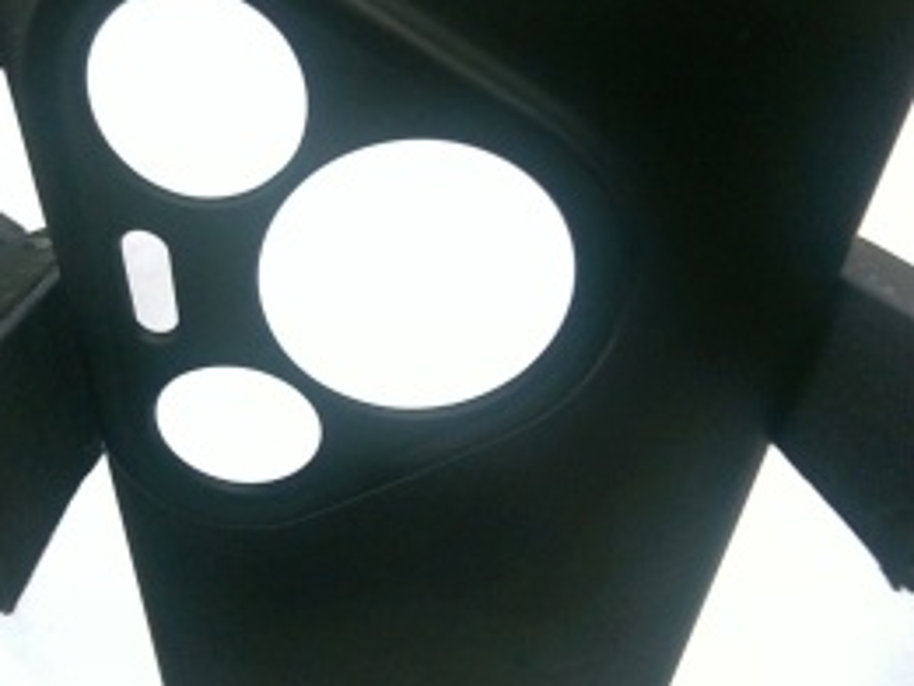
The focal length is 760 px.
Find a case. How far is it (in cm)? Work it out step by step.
Location: (471, 288)
Endpoints: (61, 274), (838, 274)
Apparent size = 838 - 61 = 777 px
True size ≈ 7.8 cm
Distance = focal length · true size / apparent size = 760 · 7.8 / 777 = 7.6 cm
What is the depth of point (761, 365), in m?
0.08
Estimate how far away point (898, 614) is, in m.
0.22
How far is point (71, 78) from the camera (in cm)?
6.6
